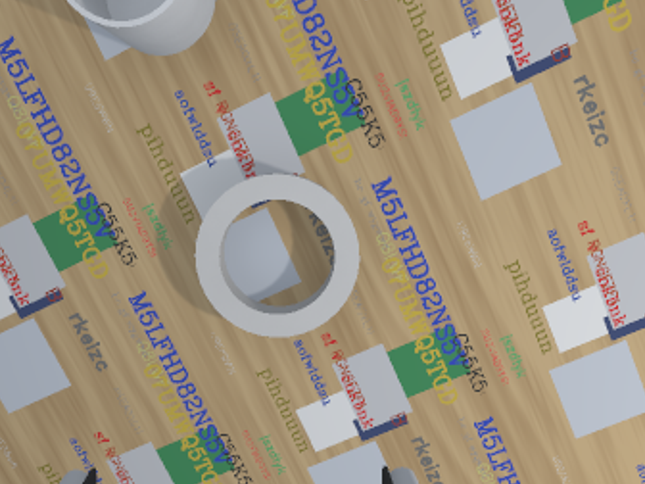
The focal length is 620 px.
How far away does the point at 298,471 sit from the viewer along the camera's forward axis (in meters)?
0.453

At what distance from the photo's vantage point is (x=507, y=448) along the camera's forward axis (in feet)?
1.489

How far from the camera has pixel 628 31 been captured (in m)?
0.421

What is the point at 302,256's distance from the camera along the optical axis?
1.420 ft

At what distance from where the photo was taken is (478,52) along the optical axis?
1.378ft

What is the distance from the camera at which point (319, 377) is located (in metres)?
0.444
